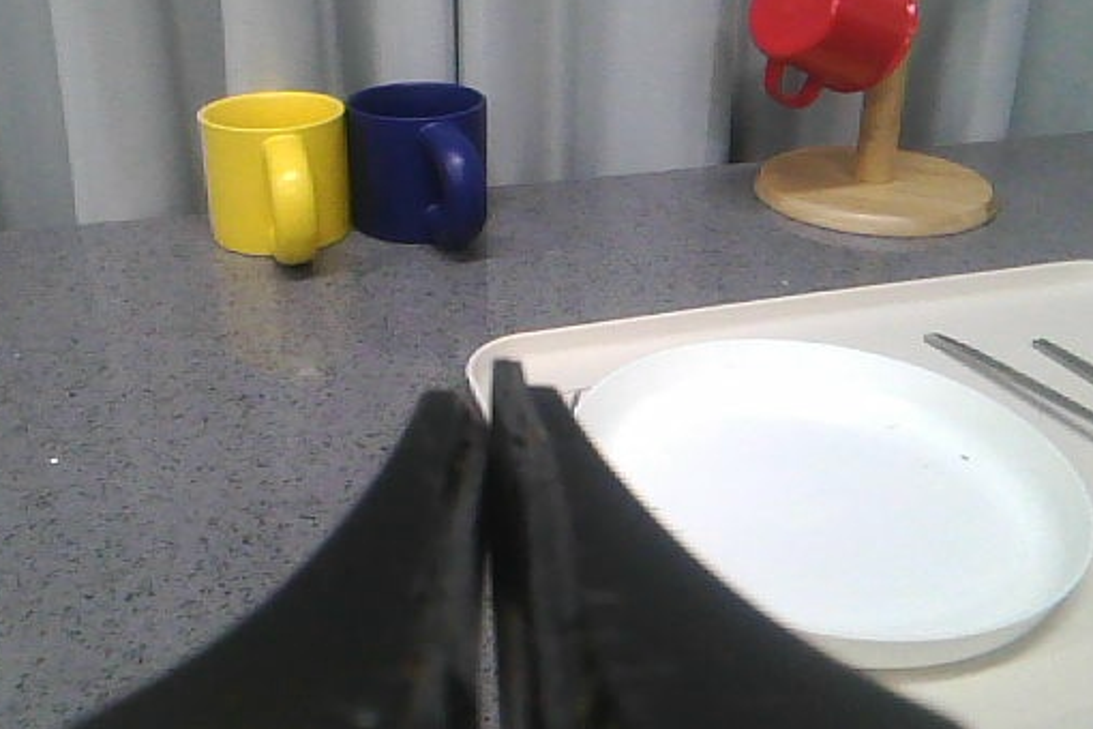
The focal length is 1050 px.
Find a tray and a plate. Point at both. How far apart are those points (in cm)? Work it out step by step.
Tray: pixel (1079, 689), depth ≈ 31.7 cm
Plate: pixel (899, 517), depth ≈ 39.1 cm
Gap in the image plane ≈ 3.9 cm
Depth gap = 39.1 − 31.7 = 7.4 cm
Distance = √(gap in the image plane² + depth gap²) = √(3.9² + 7.4²) = 8.4 cm
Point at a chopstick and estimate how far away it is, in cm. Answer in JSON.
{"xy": [1019, 382], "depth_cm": 47.9}
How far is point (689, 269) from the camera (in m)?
0.606
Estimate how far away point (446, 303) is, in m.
0.568
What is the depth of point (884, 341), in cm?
51.6
